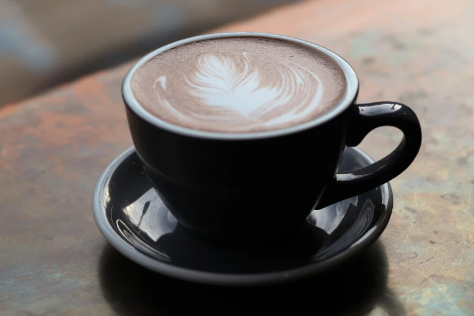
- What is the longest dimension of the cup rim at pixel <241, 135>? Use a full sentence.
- The span of the cup rim at pixel <241, 135> along its longest direction is 99 millimetres.
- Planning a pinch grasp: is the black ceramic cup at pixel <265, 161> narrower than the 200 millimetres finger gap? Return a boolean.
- true
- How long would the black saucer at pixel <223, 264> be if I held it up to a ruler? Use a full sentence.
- A ruler laid along the black saucer at pixel <223, 264> would read about 126 millimetres.
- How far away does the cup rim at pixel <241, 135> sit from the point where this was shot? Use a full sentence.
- From where the picture was taken, the cup rim at pixel <241, 135> is about 309 millimetres away.
